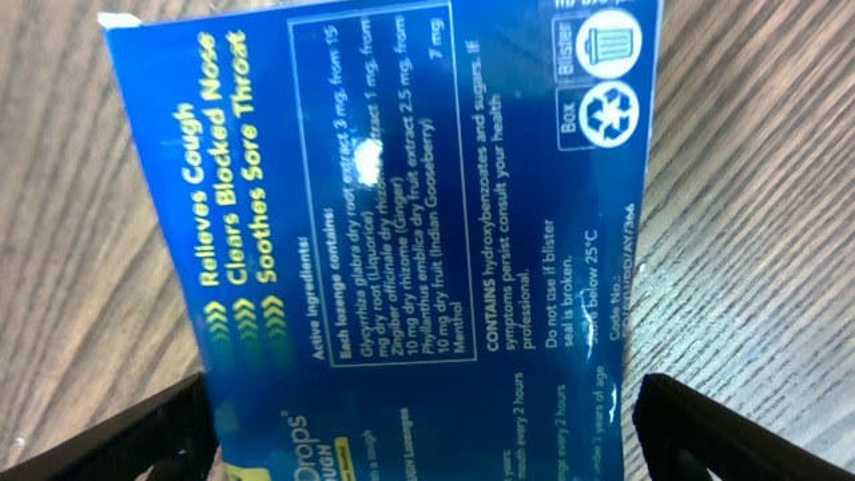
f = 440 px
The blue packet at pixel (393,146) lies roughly 0.06 meters from the fingertips.
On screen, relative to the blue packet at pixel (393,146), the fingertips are lower.
